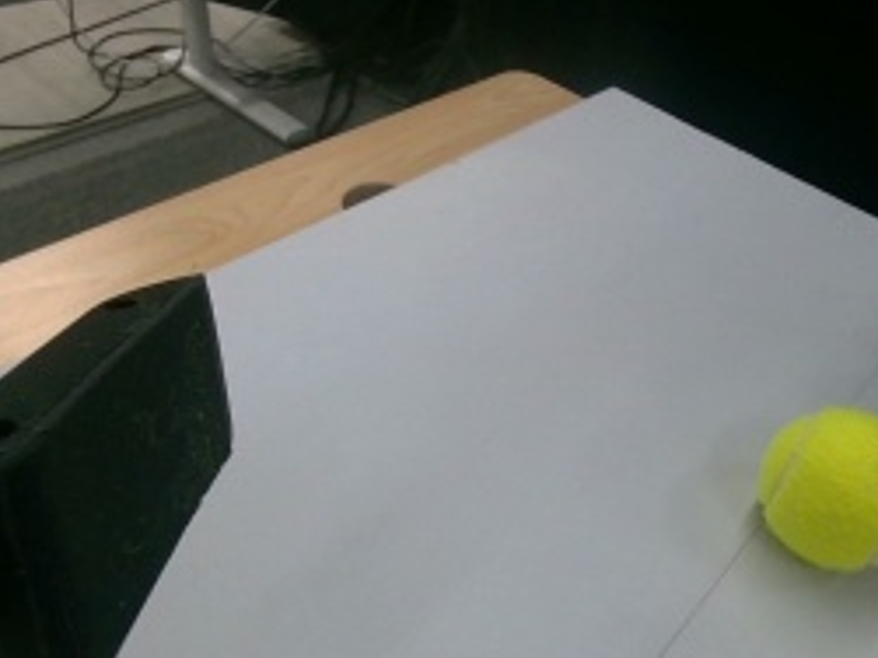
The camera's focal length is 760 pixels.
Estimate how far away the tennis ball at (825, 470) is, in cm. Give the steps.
Real span ≈ 6.4 cm
Opposite edges: (797, 418), (876, 563)
Apparent span = √((876 - 797)² + (563 - 418)²) = 165 px
Depth = focal length × real span / apparent span = 760 × 6.4 / 165 = 29.5 cm
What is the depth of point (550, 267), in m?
0.453
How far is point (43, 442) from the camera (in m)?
0.063
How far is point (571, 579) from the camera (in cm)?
30.8
